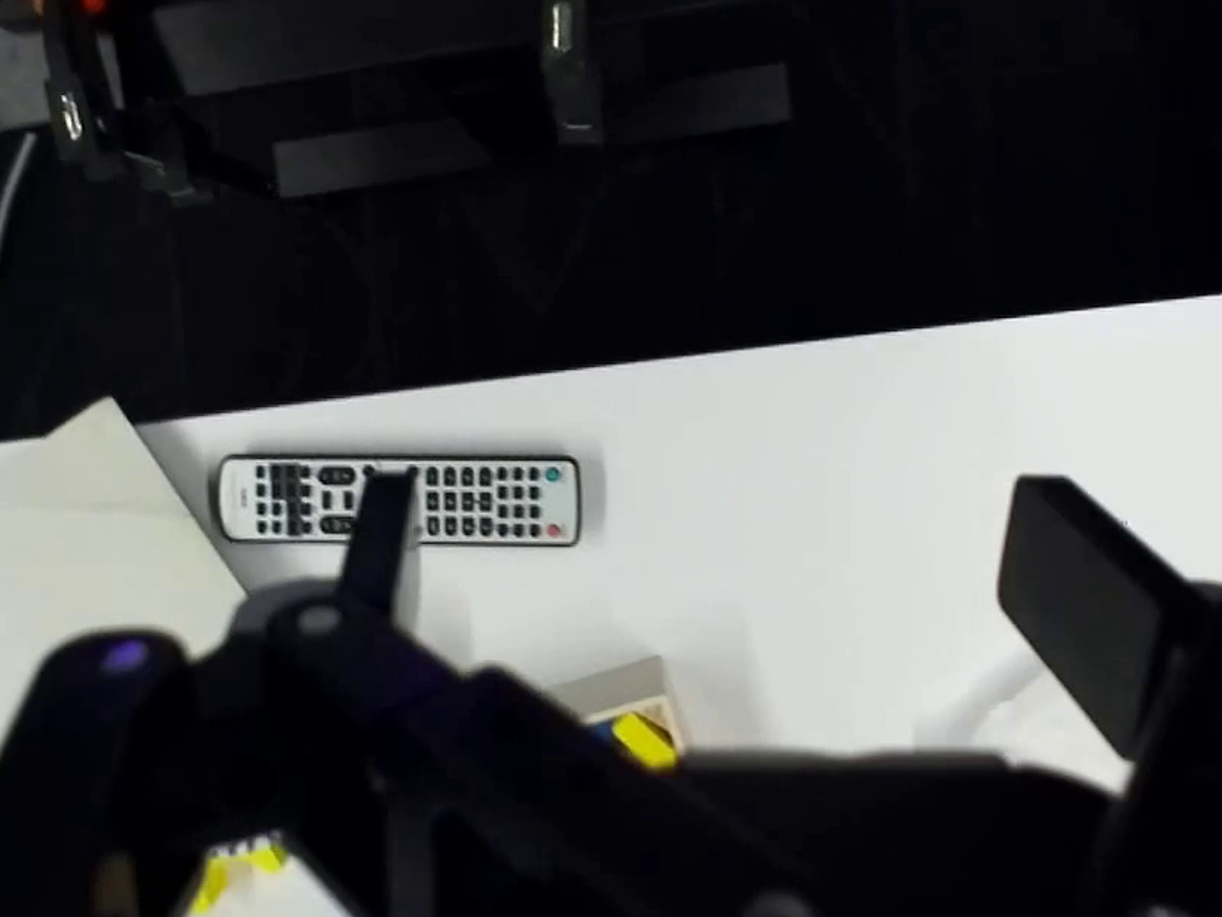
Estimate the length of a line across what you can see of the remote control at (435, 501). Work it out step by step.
Actual size ≈ 20.4 cm
Endpoints: (217, 501), (580, 501)
Size in the image = 580 − 217 = 363 px
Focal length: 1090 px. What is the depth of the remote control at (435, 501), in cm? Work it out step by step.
Distance from the camera = focal length × actual size ÷ size in the image = 1090 × 20.4 ÷ 363 = 61.3 cm
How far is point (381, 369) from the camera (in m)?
1.336
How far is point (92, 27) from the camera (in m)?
0.452
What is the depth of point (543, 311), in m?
1.310
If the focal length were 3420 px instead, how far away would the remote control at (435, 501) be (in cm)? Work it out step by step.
Distance from the camera = focal length × actual size ÷ size in the image = 3420 × 20.4 ÷ 363 = 192.2 cm
